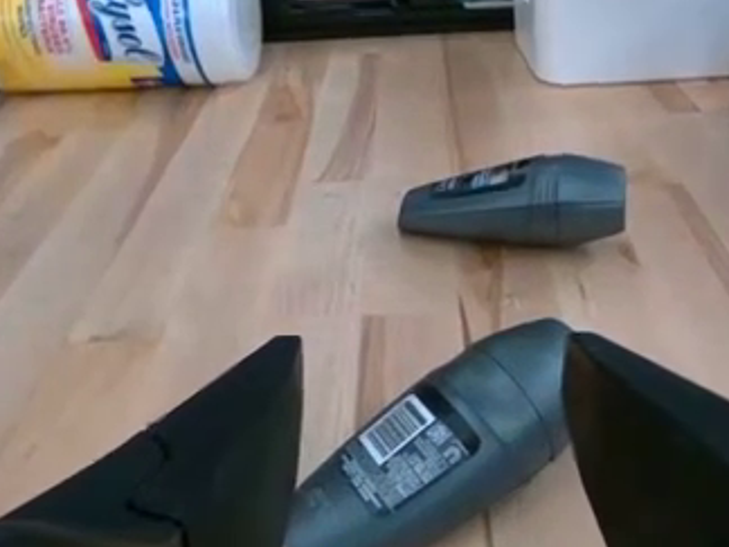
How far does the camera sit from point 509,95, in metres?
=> 0.526
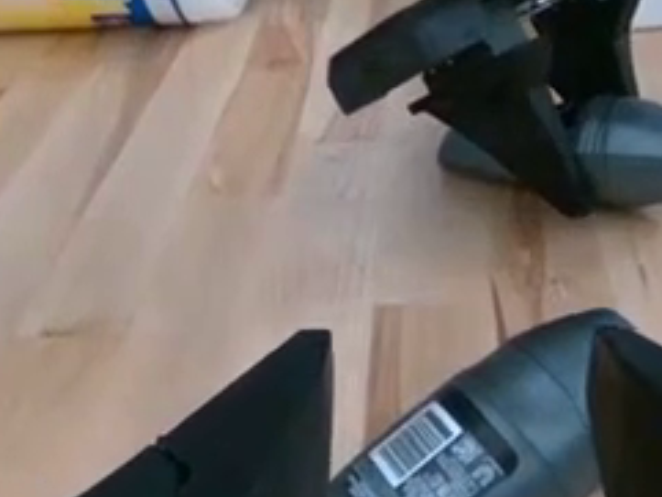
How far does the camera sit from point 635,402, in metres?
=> 0.089
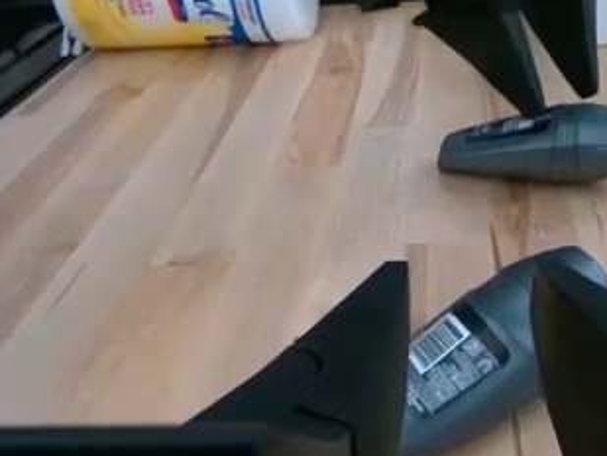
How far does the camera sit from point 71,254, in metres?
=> 0.363
